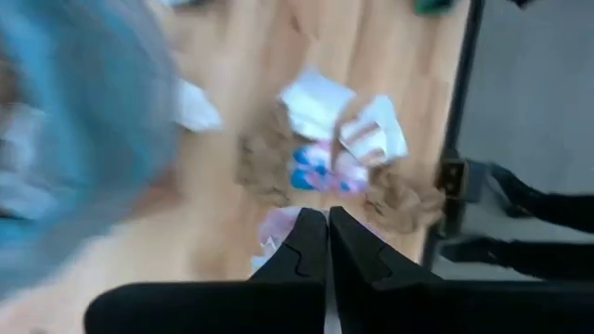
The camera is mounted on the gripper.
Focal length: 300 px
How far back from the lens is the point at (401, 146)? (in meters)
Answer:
About 0.363 meters.
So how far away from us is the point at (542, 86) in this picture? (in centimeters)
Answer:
About 131.1 centimeters.
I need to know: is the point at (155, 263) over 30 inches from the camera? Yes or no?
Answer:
No.
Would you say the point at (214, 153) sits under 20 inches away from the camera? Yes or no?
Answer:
Yes.
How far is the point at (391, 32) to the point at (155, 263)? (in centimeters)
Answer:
About 38.4 centimeters.
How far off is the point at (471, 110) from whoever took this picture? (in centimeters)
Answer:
About 118.1 centimeters.
